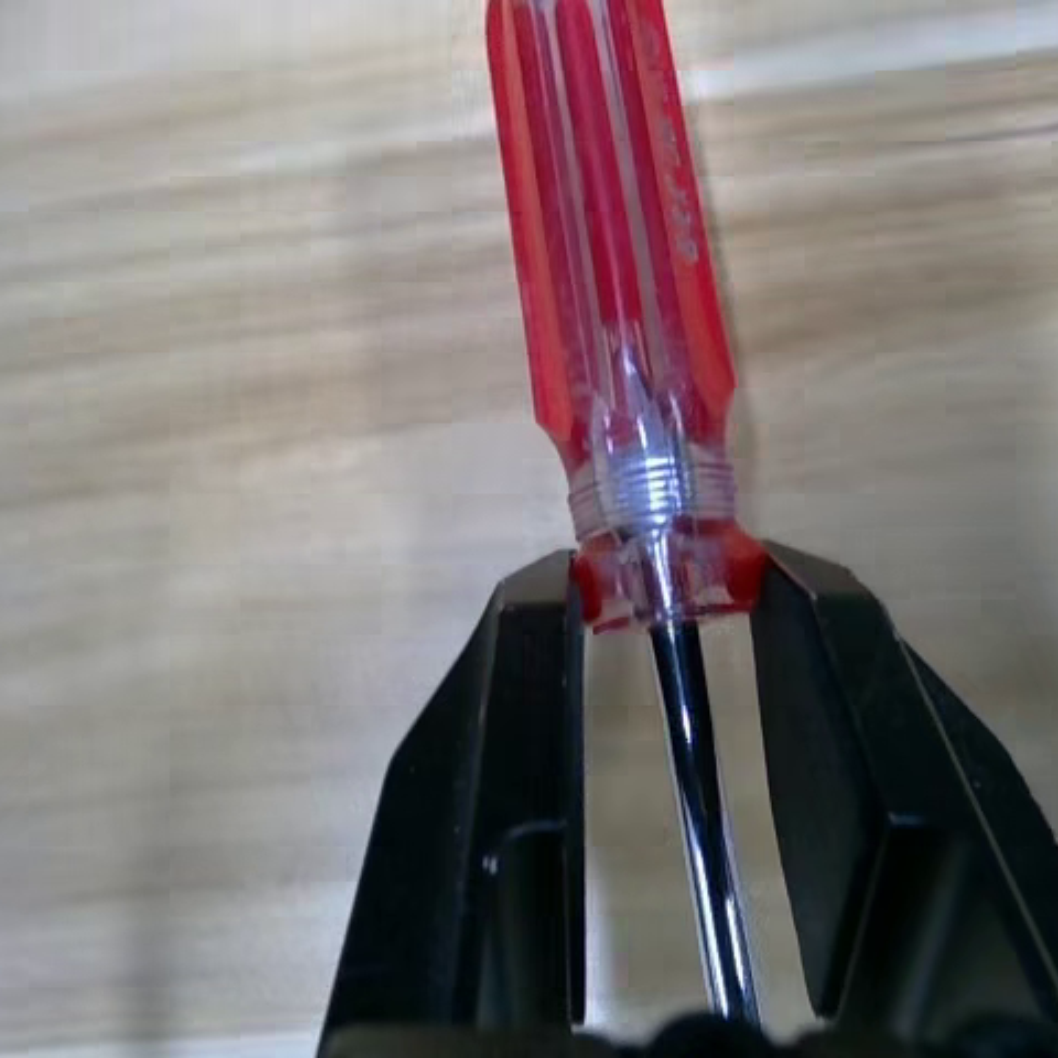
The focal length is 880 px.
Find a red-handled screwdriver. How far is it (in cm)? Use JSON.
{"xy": [624, 329], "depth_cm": 10.1}
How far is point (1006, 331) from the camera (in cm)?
12.9
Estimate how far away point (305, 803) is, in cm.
12.4
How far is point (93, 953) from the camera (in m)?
0.123
